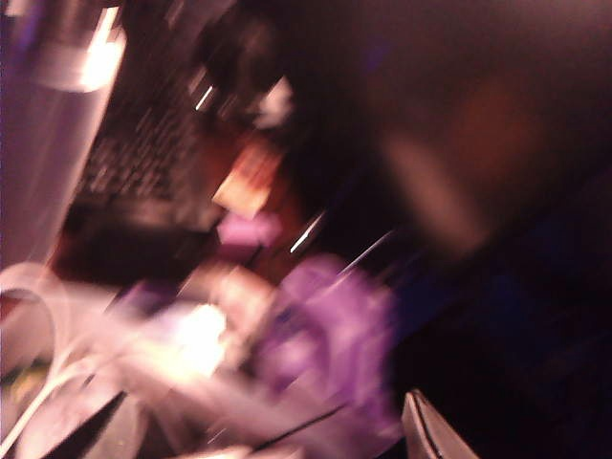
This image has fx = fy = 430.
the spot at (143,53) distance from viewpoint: 570 mm
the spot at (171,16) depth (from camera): 675 mm
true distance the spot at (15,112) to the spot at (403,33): 371 mm
